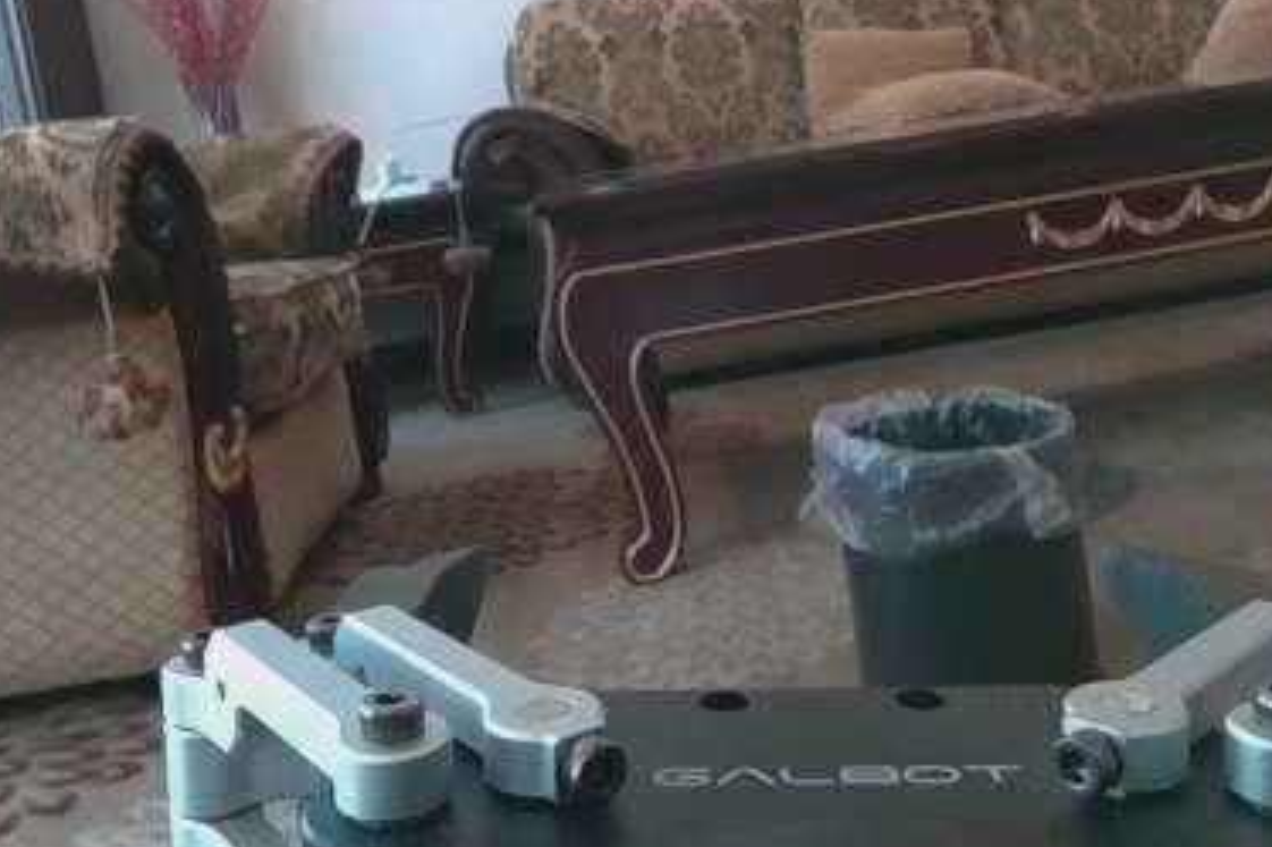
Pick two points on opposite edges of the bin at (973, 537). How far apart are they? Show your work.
Physical size ≈ 20.2 cm
Opposite edges: (837, 547), (1078, 530)
Apparent size = √((1078 - 837)² + (547 - 530)²) = 242 px
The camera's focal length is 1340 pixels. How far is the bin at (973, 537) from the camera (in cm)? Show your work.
Depth = focal length × physical size / apparent size = 1340 × 20.2 / 242 = 111.9 cm
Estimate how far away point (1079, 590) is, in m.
1.15
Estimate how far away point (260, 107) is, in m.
3.65
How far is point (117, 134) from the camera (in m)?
1.29
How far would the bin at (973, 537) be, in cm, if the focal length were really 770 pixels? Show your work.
Depth = focal length × physical size / apparent size = 770 × 20.2 / 242 = 64.3 cm
